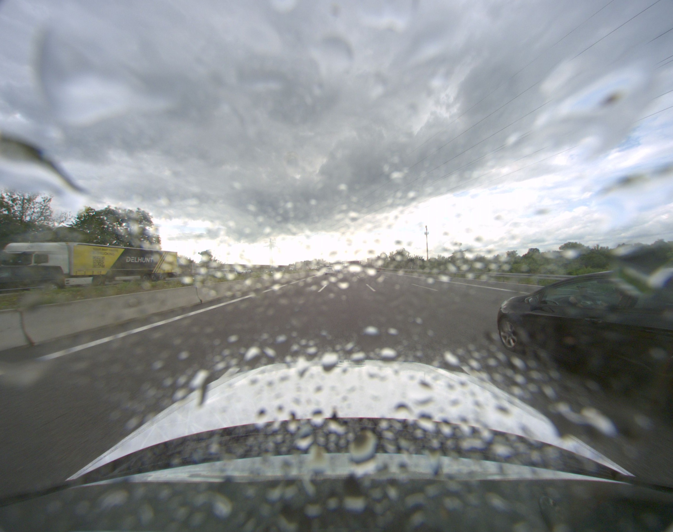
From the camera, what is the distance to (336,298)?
11994 millimetres

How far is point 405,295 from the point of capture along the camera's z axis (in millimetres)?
13222

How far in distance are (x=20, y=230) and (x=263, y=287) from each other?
113ft

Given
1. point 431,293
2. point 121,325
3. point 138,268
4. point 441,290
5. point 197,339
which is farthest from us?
point 138,268

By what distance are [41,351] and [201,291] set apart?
6.72 meters

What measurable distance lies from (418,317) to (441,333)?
1.77 metres

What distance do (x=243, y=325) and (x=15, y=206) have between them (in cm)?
4339

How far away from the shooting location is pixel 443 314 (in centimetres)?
786

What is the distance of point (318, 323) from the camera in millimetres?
6917

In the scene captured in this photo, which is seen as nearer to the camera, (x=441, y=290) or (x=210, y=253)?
(x=441, y=290)

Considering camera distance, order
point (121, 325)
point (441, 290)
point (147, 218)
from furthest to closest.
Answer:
point (147, 218) > point (441, 290) > point (121, 325)

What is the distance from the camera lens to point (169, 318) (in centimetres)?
807

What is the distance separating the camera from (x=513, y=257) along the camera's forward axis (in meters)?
37.1

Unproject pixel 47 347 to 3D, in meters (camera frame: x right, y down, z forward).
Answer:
(-6.04, 1.68, 5.19)

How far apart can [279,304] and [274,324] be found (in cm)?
378

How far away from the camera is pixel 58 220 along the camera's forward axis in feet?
107

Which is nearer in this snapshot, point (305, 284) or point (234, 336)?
point (234, 336)

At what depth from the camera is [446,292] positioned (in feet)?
46.1

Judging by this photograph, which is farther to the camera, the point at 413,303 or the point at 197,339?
the point at 413,303

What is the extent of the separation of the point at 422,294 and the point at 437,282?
388 inches

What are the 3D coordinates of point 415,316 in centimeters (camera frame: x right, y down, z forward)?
(223, 154, 761)

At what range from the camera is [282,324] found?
6806mm

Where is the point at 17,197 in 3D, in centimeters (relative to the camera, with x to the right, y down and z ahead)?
(-3955, -802, 3071)
